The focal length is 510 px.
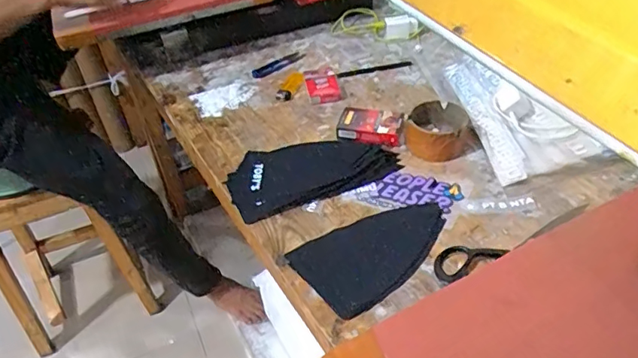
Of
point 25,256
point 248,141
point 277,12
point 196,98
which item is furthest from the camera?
point 25,256

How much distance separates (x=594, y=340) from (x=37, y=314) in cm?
144.0

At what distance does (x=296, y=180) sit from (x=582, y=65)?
22.49 inches

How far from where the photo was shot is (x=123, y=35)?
886mm

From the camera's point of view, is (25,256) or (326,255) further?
(25,256)

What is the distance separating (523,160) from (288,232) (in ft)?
1.074

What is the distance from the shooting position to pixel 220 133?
2.623 feet

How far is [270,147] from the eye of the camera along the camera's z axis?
77.0cm

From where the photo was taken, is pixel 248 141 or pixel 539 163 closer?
pixel 539 163

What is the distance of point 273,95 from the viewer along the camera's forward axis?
861mm

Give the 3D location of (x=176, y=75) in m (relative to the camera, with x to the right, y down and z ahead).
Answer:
(-0.271, -0.197, 0.970)

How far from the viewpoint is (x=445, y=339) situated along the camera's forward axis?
0.351m

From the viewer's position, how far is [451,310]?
1.192 ft

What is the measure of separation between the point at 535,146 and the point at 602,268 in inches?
13.09

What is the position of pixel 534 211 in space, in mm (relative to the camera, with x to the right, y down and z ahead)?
(266, 40, 628)

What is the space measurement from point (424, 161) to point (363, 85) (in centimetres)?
20.9

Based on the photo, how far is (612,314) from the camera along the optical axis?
361mm

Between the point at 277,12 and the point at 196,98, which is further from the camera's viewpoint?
the point at 277,12

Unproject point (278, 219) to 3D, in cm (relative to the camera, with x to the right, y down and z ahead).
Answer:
(-5.2, 5.2, 65.5)

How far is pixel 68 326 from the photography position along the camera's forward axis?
4.710 ft

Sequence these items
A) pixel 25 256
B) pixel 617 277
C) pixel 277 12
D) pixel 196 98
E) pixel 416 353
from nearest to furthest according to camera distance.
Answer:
pixel 416 353 < pixel 617 277 < pixel 196 98 < pixel 277 12 < pixel 25 256

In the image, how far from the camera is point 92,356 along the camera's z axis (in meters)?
1.396

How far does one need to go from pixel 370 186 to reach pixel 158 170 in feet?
3.994
